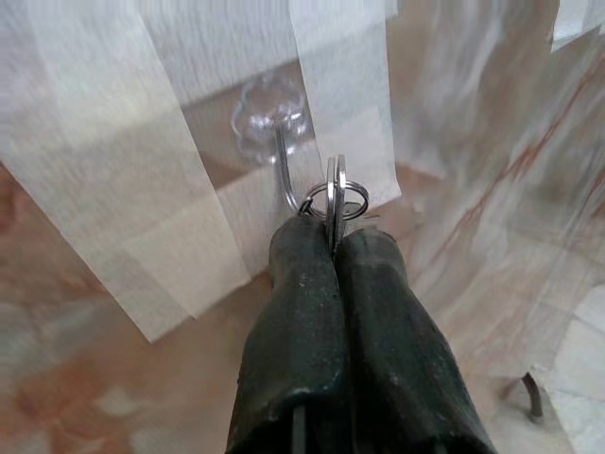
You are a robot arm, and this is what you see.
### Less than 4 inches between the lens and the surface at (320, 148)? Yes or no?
no

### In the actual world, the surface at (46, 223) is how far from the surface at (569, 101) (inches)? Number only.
11.1

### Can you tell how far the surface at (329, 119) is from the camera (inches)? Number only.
4.6

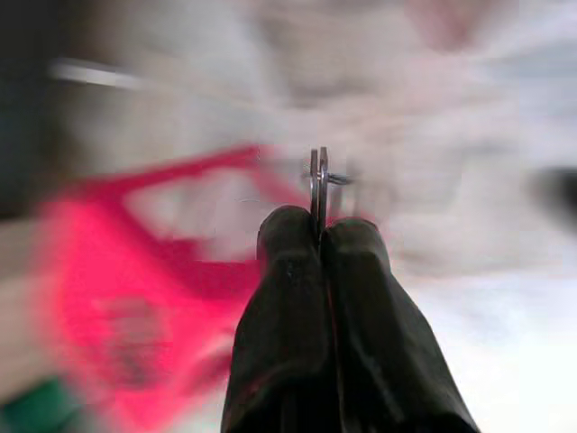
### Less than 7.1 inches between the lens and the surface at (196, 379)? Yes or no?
no

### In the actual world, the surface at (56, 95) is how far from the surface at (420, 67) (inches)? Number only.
29.8

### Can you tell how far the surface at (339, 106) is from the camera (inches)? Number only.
30.0

